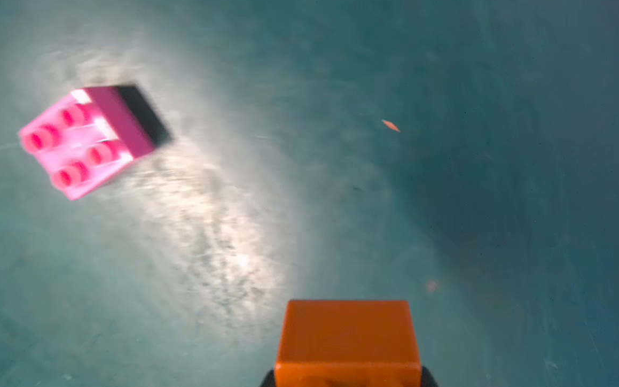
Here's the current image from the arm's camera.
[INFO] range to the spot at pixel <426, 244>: 0.17 metres
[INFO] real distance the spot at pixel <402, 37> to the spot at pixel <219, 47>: 0.08 metres
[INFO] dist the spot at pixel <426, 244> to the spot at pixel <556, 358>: 0.09 metres
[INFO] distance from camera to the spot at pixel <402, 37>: 0.15 metres
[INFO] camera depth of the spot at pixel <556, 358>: 0.18 metres
